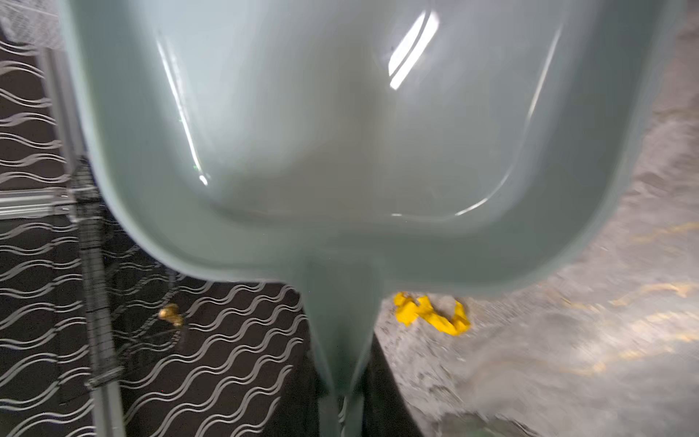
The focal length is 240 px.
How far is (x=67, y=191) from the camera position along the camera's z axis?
502 millimetres

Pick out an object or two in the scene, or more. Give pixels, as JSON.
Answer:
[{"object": "dustpan", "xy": [340, 132]}]

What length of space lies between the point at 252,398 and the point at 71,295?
1.241 feet

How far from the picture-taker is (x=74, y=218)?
503 millimetres

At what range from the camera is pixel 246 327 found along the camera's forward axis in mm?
564

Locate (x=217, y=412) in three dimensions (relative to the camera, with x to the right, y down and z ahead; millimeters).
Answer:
(-233, 358, 454)

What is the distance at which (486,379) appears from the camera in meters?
0.34

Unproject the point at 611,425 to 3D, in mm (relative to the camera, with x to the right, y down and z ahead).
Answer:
(282, 217, 259)

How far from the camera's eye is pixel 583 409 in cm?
27.3

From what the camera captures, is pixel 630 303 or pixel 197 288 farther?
pixel 197 288

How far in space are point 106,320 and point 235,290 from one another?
225mm

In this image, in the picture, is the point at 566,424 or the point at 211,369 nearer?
the point at 566,424

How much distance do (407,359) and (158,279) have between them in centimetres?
53.2

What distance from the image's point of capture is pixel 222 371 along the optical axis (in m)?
0.49

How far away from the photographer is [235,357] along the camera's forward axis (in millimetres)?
518

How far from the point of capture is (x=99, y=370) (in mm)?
397

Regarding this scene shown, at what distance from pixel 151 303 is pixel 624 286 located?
0.72 metres

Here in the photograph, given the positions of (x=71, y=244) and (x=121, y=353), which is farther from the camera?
(x=71, y=244)
